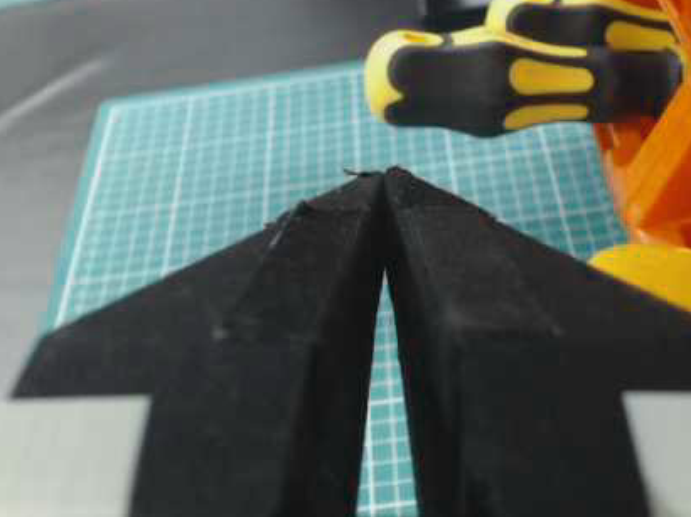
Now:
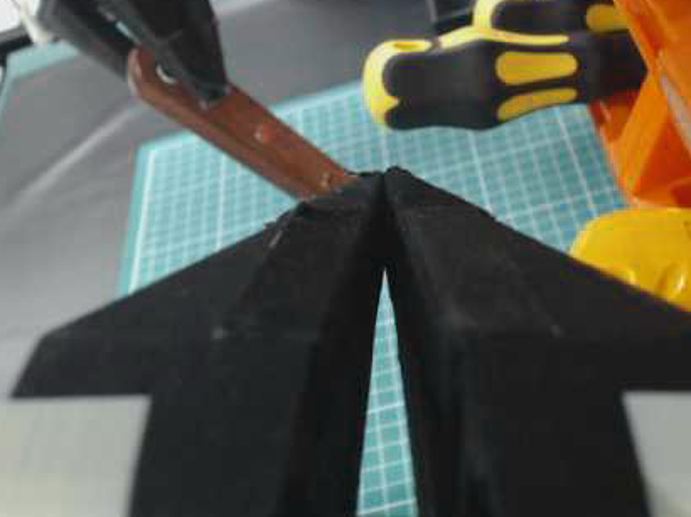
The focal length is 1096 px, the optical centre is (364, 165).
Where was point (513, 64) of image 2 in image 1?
[527, 73]
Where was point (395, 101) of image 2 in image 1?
[398, 96]
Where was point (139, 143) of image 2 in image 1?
[100, 99]
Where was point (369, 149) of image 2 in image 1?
[341, 136]
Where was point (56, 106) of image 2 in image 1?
[17, 50]
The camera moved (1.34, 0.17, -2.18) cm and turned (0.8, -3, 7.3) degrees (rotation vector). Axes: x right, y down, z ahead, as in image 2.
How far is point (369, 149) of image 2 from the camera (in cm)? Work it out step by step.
In image 1: (341, 136)
Lens distortion: small
Corrected for the turn = (341, 136) rotated by (-0.8, 3, -7.3) degrees = (396, 151)
Disparity in x = 396 - 369 = 27 px
Pixels from centre = 396 - 364 = 32 px
Depth = (focal length * move right - pixels from centre * move ahead) / disparity = (1096 * 1.34 - 32 * (-2.18)) / 27 = (1468.64 - (-69.76)) / 27 = 1538.4 / 27 = 57.0 cm
